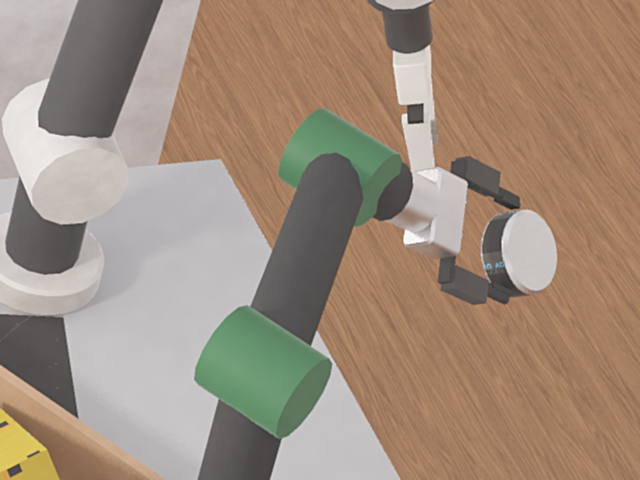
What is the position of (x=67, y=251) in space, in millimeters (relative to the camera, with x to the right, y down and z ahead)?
(-261, 12, 3021)

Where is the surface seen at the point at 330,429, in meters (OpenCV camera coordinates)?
(0.011, 0.195, 3.010)

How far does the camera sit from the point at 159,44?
11.019 ft

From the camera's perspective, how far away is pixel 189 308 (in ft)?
10.166

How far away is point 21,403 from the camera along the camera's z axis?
2.846m

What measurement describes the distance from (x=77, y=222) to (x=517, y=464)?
4.990 feet

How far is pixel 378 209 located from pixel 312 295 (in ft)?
0.837

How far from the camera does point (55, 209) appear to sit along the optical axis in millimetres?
2948

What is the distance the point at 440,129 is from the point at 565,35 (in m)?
0.419

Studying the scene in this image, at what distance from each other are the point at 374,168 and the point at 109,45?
33.5 cm

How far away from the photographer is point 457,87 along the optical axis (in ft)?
16.492

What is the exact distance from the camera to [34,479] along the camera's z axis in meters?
2.680

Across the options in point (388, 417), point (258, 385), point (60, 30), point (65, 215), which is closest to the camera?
point (258, 385)

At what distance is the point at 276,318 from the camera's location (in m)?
2.447

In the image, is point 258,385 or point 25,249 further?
point 25,249

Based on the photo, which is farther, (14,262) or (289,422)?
(14,262)

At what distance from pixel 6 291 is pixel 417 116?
0.464 metres

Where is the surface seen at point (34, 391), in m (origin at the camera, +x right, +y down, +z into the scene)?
(-0.278, 0.147, 2.841)

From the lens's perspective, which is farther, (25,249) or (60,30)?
(60,30)

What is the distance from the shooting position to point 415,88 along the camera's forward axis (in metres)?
3.050

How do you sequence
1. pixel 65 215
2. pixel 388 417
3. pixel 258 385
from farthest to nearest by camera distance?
pixel 388 417 → pixel 65 215 → pixel 258 385

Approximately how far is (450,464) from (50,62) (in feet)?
4.072

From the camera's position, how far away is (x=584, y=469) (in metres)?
4.375
